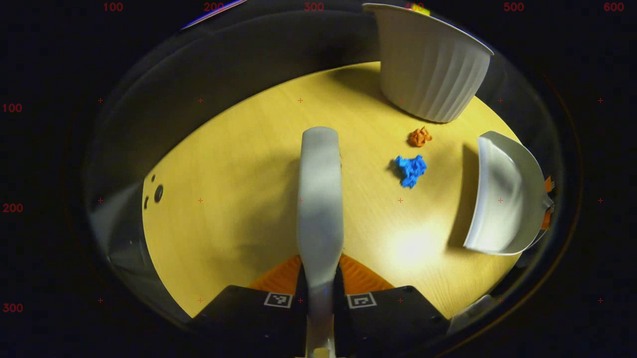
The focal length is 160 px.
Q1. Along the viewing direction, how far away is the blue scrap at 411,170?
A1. 15.2 centimeters

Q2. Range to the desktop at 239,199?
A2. 17.0 centimeters

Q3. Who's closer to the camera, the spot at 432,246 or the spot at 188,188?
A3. the spot at 432,246

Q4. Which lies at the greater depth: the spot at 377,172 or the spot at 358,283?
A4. the spot at 377,172

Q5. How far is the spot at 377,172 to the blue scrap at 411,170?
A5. 4.0 centimeters

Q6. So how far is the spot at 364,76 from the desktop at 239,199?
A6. 31.9 centimeters

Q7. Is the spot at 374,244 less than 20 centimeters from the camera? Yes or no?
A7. yes

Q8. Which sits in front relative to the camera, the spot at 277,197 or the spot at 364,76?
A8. the spot at 277,197

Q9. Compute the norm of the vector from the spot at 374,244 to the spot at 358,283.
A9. 6.2 centimeters

